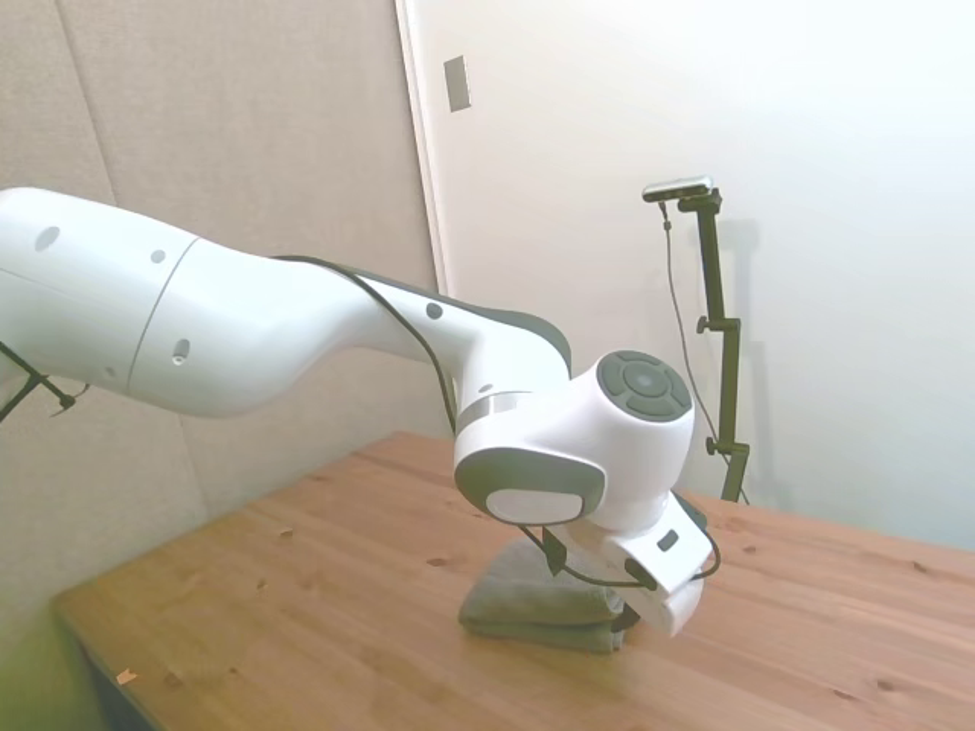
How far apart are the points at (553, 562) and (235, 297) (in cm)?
45.8
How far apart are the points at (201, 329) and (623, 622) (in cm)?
48.4
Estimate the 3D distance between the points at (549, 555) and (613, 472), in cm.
26.4
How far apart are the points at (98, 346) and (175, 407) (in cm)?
5.2
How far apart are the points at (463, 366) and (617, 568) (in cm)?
23.4
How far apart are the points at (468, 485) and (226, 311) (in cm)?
20.1
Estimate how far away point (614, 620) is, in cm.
61.2
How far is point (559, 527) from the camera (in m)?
0.588
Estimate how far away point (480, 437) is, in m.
0.425
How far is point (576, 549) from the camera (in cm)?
58.3
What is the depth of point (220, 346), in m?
0.336
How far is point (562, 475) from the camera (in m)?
0.413
